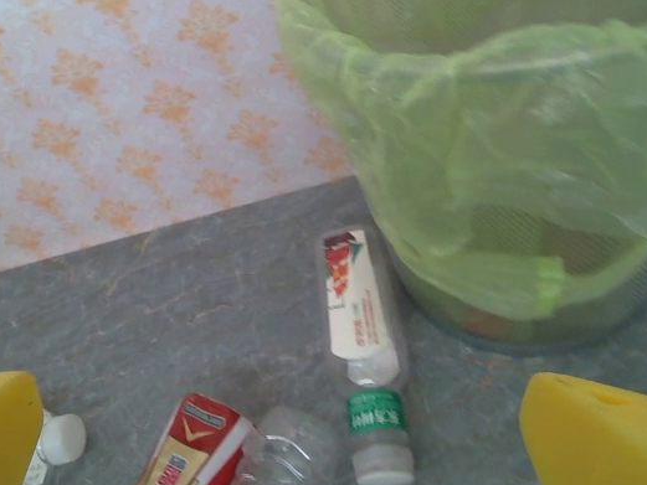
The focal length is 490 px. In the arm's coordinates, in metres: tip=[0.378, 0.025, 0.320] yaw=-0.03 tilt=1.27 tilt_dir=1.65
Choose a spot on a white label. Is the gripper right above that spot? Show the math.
White label: pixel (358, 331)
Where the gripper would land: below the image
Offset right in the image ≈ -0.021 m
Offset up in the image ≈ 0.159 m
Image right, in the arm's axes = (cos(yaw), sin(yaw)) = (cos(-0.03), sin(-0.03)) = (1.000, -0.030)
Image up, in the arm's axes = (-sin(yaw), cos(yaw)) = (0.030, 1.000)
Move = offset right × image right + offset up × image up = -0.021 × (1.000, -0.030) + 0.159 × (0.030, 1.000) = (-0.016, 0.160) m
Goal = tip + move = (0.378, 0.025) + (-0.016, 0.160) = (0.362, 0.185) m
Length of the move = √((-0.016)² + 0.160²) = 0.161 m
Lined up (within 0.02 m)? 0.161 ≥ 0.02, so no
